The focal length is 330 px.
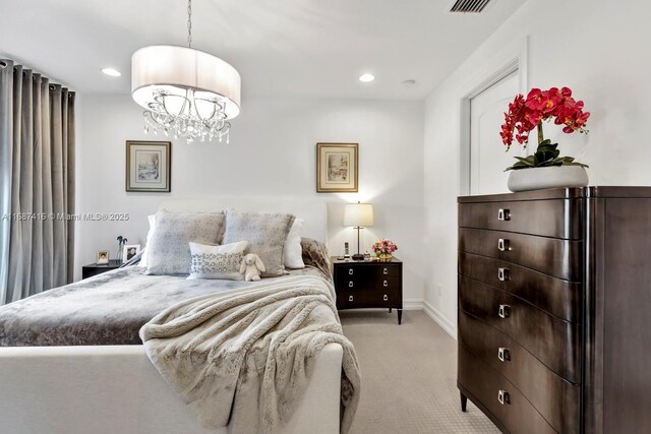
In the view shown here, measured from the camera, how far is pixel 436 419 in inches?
73.4

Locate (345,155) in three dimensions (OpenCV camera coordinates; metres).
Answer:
(0.23, -0.71, 3.82)

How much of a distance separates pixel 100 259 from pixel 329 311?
10.0ft

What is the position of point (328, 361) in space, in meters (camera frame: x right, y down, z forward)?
(0.01, 0.55, 1.28)

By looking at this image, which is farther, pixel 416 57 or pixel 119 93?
pixel 119 93

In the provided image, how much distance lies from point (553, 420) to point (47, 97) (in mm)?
4411

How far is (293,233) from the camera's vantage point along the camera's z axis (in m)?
2.90

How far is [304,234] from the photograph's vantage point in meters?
3.59

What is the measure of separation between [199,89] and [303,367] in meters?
1.63

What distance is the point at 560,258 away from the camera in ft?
3.71

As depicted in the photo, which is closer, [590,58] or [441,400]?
[590,58]

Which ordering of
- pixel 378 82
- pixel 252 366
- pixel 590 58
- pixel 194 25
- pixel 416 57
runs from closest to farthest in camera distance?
1. pixel 252 366
2. pixel 590 58
3. pixel 194 25
4. pixel 416 57
5. pixel 378 82

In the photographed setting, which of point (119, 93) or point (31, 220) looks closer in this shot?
point (31, 220)

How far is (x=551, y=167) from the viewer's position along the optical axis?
4.40 ft

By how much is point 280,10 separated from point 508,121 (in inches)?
61.0

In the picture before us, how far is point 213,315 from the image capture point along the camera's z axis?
1.49m

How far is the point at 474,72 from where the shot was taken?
2.72 metres

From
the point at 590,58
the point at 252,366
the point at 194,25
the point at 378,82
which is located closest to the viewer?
the point at 252,366

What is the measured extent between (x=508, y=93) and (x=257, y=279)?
89.4 inches

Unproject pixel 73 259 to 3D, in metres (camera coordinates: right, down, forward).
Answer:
(-2.66, 0.45, 3.51)

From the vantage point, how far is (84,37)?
2459 millimetres

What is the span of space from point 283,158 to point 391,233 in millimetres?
1524

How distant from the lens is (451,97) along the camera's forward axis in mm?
3182
